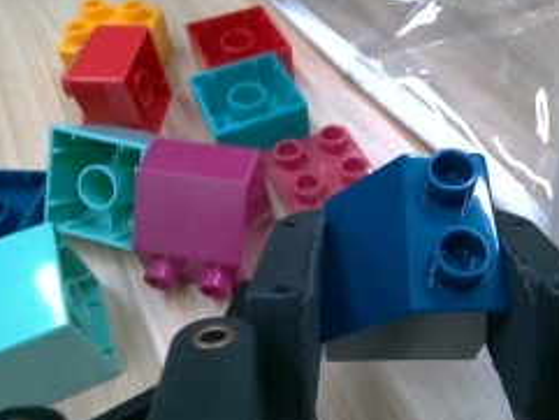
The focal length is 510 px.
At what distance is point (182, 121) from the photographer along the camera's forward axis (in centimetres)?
20.1

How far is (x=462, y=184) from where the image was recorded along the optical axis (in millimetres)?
82

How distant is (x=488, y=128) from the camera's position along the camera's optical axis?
18.1 centimetres

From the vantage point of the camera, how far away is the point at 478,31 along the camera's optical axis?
21.8cm

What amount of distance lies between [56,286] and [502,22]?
209 mm

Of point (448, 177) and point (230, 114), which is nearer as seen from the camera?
point (448, 177)

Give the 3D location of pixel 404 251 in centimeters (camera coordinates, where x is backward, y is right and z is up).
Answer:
(-7.9, 2.0, -0.7)

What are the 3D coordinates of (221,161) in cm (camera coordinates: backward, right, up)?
(-14.2, -1.5, 1.3)

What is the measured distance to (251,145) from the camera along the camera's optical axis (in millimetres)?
169

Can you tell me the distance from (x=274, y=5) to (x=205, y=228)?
14.2 cm

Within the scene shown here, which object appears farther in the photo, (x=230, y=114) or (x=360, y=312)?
(x=230, y=114)

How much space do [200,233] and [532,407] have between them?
0.10 m

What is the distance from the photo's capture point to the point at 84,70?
6.91 inches

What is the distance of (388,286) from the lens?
8.0cm

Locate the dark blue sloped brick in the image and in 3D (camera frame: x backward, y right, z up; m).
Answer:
(409, 247), at (-0.078, 0.021, -0.006)

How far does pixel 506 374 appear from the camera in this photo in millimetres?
76

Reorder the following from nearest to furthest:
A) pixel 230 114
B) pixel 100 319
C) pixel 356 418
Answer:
pixel 356 418 < pixel 100 319 < pixel 230 114
